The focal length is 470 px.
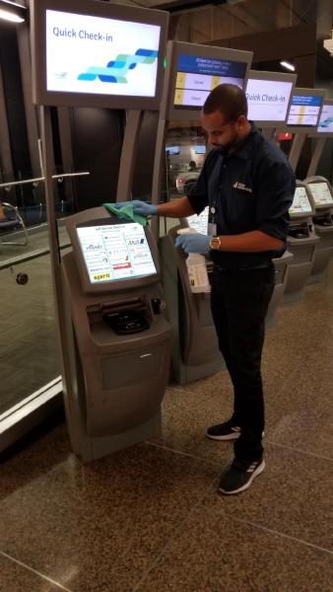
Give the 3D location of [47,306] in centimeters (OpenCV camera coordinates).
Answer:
(-86, 8, 344)

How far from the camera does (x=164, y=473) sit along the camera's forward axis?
229 cm

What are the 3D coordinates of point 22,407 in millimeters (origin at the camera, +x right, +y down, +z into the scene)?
(-793, 614, 2596)

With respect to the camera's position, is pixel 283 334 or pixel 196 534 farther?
pixel 283 334

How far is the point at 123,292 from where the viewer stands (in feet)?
7.11

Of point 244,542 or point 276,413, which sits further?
point 276,413

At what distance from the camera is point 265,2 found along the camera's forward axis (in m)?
10.0

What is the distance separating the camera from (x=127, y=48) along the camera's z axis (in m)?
2.13

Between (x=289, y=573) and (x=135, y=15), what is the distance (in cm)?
235

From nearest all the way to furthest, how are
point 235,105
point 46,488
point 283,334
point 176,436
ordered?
1. point 235,105
2. point 46,488
3. point 176,436
4. point 283,334

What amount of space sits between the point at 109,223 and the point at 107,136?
657 centimetres

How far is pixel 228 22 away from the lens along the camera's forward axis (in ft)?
33.2

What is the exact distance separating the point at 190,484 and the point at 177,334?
102 centimetres

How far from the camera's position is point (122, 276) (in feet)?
7.00

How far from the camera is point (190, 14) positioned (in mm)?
9398

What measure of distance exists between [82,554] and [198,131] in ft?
15.3

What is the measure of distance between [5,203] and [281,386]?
4.47 m

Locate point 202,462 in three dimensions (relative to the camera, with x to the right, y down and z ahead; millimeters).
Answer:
(180, 829, 2361)

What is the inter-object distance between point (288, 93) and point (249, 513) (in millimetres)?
3250

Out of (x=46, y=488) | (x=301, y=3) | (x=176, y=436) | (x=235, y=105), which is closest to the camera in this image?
(x=235, y=105)

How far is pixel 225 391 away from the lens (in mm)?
3006

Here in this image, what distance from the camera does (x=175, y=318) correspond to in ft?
9.84

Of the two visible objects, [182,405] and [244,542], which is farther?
[182,405]
